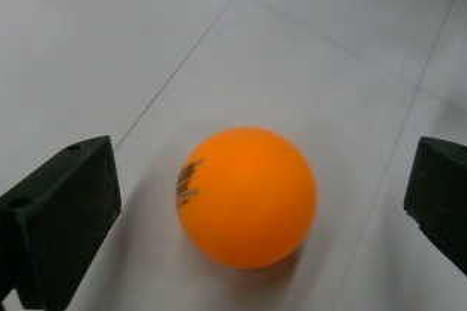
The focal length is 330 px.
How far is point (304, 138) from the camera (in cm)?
12.8
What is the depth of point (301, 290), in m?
0.109
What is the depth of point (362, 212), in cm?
12.1
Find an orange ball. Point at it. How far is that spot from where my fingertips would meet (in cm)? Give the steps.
Where the fingertips would meet: at (256, 166), depth: about 10.8 cm
Orange ball: at (245, 191), depth: about 7.8 cm
Ahead = object depth - fingertip depth = 7.8 - 10.8 = -3.0 cm
Right of the fingertips: about -0.4 cm
Down from the fingertips: about 0.7 cm
Total distance = sqrt(ahead^2 + right^2 + down^2) = sqrt((-3.0)^2 + (-0.4)^2 + 0.7^2) = 3.1 cm
